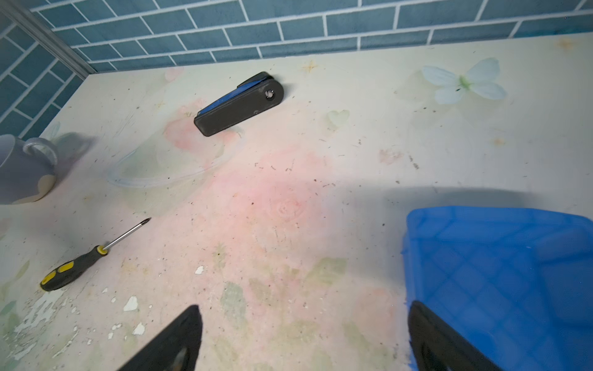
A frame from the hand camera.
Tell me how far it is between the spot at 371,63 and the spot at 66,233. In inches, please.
Approximately 23.6 in
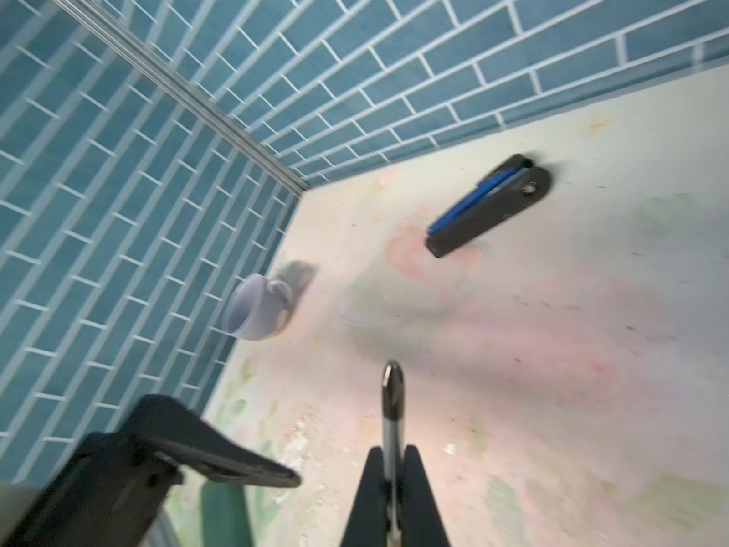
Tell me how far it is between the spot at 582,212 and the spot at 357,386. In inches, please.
Approximately 13.2 in
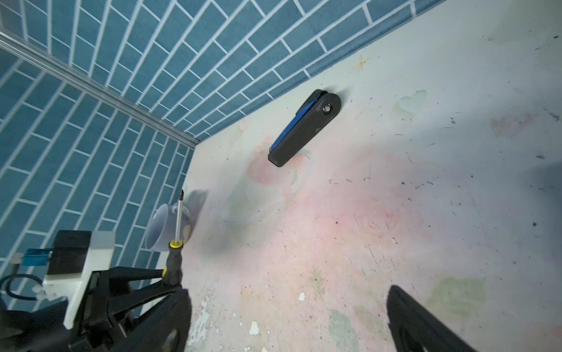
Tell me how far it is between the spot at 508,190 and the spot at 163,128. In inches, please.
Approximately 34.0 in
